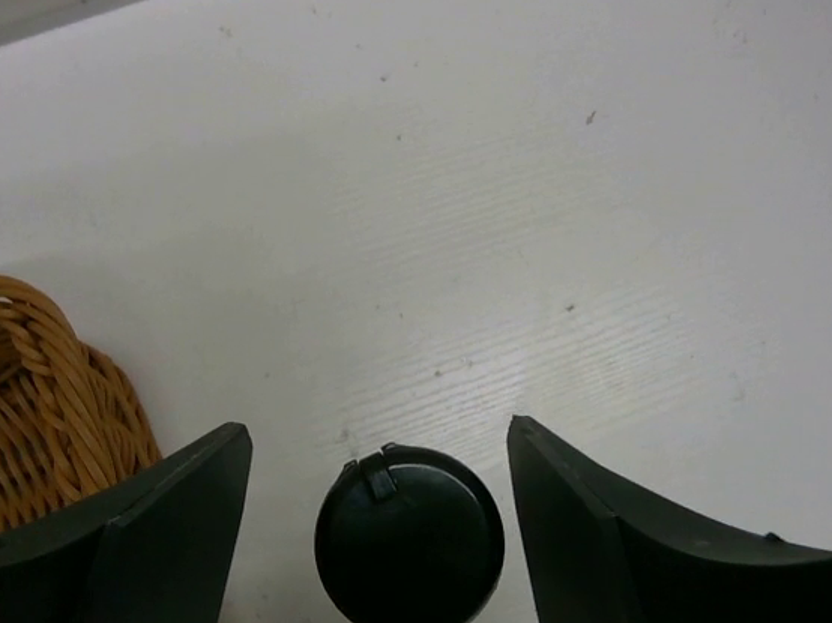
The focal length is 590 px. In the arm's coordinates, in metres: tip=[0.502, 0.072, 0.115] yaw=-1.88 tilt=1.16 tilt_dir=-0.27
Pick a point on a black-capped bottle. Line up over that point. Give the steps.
Black-capped bottle: pixel (409, 542)
Going straight down, the gripper lands at: (403, 469)
Offset right in the picture ≈ 0.009 m
Offset up in the picture ≈ -0.027 m
Picture right, in the arm's axes = (cos(yaw), sin(yaw)) = (cos(-1.88), sin(-1.88)) = (-0.304, -0.953)
Picture up, in the arm's axes = (-sin(yaw), cos(yaw)) = (0.953, -0.304)
Move = offset right · picture right + offset up · picture up = 0.009 · (-0.304, -0.953) + (-0.027) · (0.953, -0.304) = (-0.028, 0.000) m
New position = tip + move = (0.502, 0.072) + (-0.028, 0.000) = (0.474, 0.072) m
Distance to move = √((-0.028)² + 0.000²) = 0.028 m
Already lined up (within 0.02 m)? 0.028 ≥ 0.02, so no
